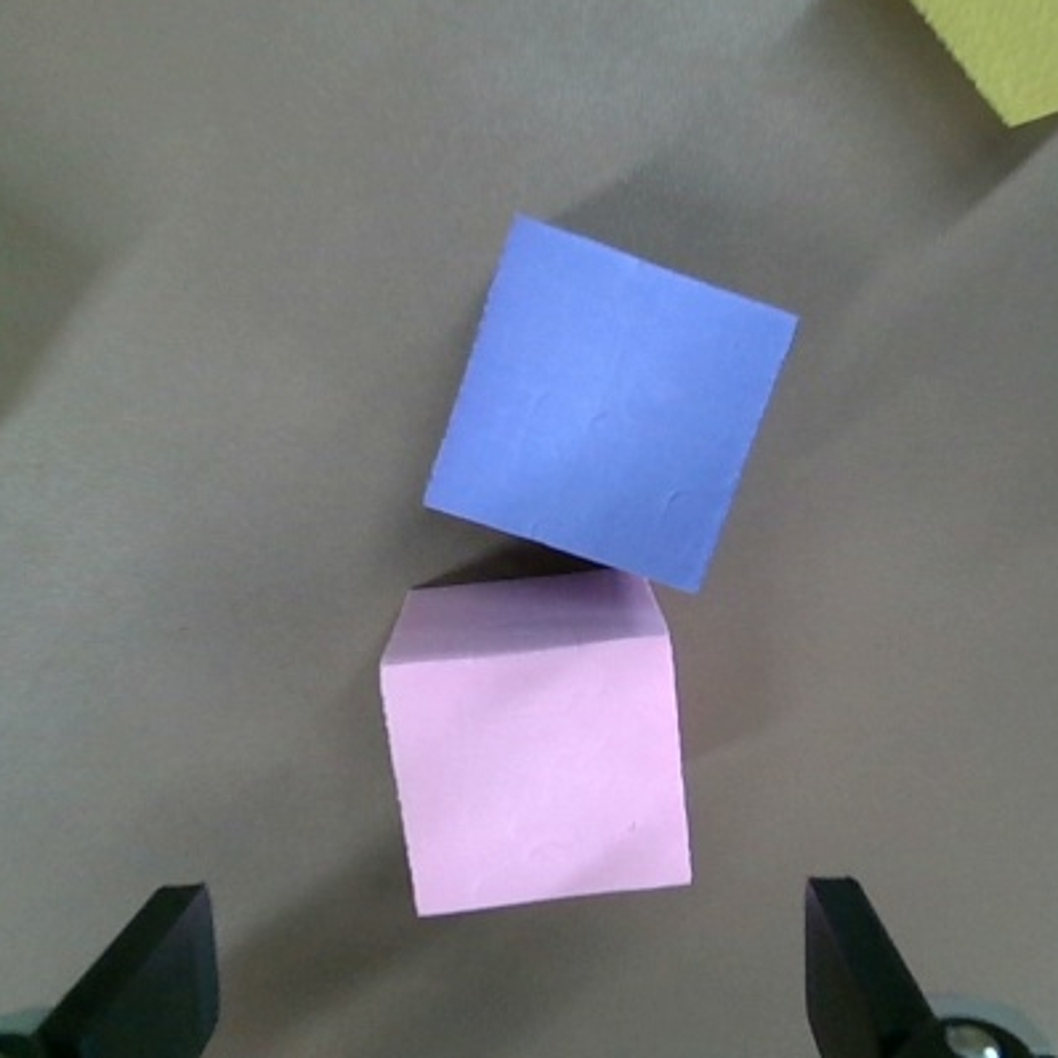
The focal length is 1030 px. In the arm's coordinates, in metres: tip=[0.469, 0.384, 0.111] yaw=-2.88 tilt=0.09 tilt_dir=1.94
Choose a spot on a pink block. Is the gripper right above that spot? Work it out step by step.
Pink block: pixel (527, 689)
Going straight down, the gripper lands at: (520, 767)
Error right in the image ~ 0.001 m
Error up in the image ~ 0.017 m
Image right, in the arm's axes = (cos(yaw), sin(yaw)) = (cos(-2.88), sin(-2.88)) = (-0.966, -0.259)
Image up, in the arm's axes = (-sin(yaw), cos(yaw)) = (0.259, -0.966)
Move = error right * image right + error up * image up = 0.001 * (-0.966, -0.259) + 0.017 * (0.259, -0.966) = (0.003, -0.017) m
Target = tip + move = (0.469, 0.384) + (0.003, -0.017) = (0.472, 0.367) m
Length of the move = sqrt(0.003**2 + (-0.017)**2) = 0.017 m
Lined up (within 0.02 m)? 0.017 < 0.02, so yes
